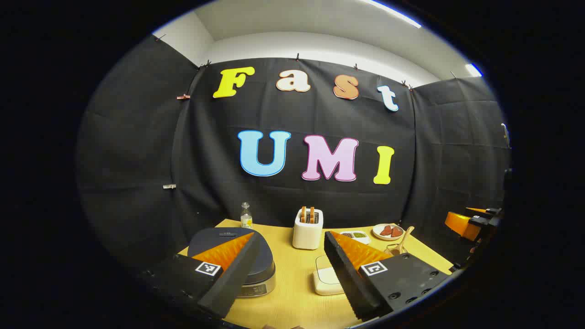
Prompt: Where along the depth axis is the spot at pixel (350, 113), counting from the camera?
Options: 83.2 centimeters | 341.8 centimeters | 168.6 centimeters | 692.6 centimeters
Response: 83.2 centimeters

Prompt: Work out how far the spot at pixel (279, 140) is from the camera's viewpoint.
Options: 86.2 centimeters | 151.4 centimeters | 466.7 centimeters | 265.8 centimeters
Response: 86.2 centimeters

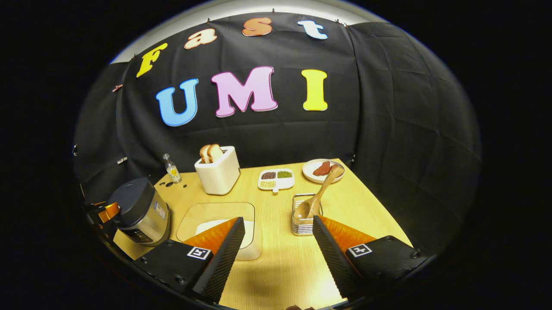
Prompt: Where along the depth axis is the spot at pixel (163, 183), counting from the camera?
Options: 66.2 centimeters | 127.8 centimeters
Response: 66.2 centimeters

Prompt: Work out how far the spot at pixel (192, 67) is from the camera's viewpoint.
Options: 97.0 centimeters | 29.6 centimeters | 16.4 centimeters | 53.6 centimeters
Response: 53.6 centimeters

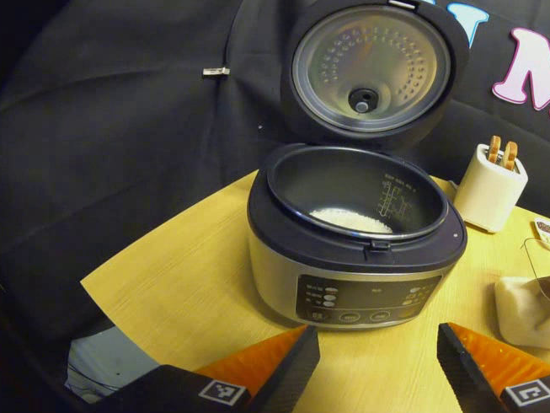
Prompt: Where along the depth axis is the spot at pixel (239, 340), counting from the camera?
Options: 53.1 centimeters | 14.0 centimeters | 27.3 centimeters | 103.4 centimeters
Response: 27.3 centimeters

Prompt: Work out how far the spot at pixel (359, 95) is from the camera's viewpoint.
Options: 118.2 centimeters | 61.2 centimeters | 31.7 centimeters
Response: 31.7 centimeters

